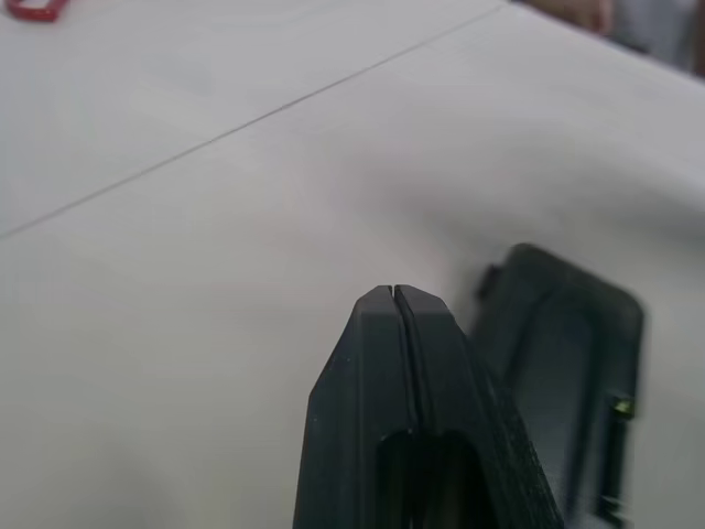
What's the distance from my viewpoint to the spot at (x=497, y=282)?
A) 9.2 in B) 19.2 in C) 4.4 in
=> A) 9.2 in
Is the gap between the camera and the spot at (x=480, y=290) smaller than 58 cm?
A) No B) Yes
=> B) Yes
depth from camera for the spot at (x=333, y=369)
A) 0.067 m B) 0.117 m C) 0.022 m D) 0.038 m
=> A) 0.067 m
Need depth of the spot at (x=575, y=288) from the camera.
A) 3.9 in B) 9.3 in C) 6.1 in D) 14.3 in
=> B) 9.3 in
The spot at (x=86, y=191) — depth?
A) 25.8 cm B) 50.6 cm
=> A) 25.8 cm
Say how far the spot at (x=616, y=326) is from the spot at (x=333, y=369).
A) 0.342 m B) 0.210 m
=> B) 0.210 m
